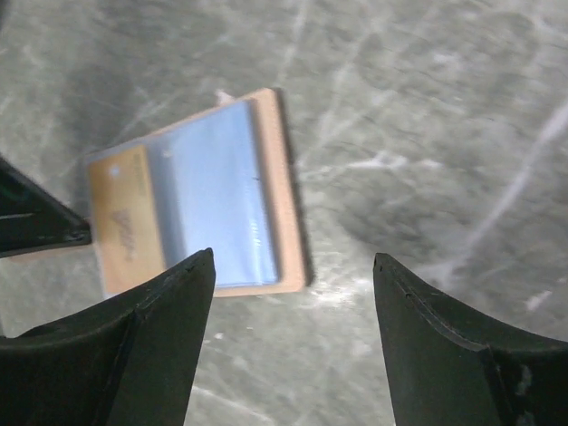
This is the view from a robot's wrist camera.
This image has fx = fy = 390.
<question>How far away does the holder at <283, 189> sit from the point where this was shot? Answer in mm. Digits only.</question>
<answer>201</answer>
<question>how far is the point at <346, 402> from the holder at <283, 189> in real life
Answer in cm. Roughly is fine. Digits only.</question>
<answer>11</answer>
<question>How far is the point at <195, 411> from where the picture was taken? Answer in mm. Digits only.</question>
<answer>247</answer>
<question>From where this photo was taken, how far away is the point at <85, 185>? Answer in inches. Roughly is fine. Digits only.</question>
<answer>11</answer>
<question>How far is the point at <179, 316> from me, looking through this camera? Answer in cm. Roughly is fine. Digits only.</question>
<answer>11</answer>
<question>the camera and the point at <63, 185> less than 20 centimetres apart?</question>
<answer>no</answer>
